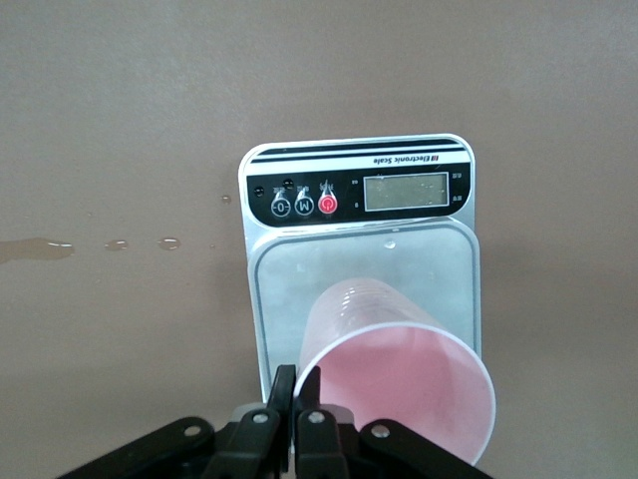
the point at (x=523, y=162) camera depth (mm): 266
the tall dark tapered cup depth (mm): Not visible.
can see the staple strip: No.
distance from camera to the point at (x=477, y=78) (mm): 252
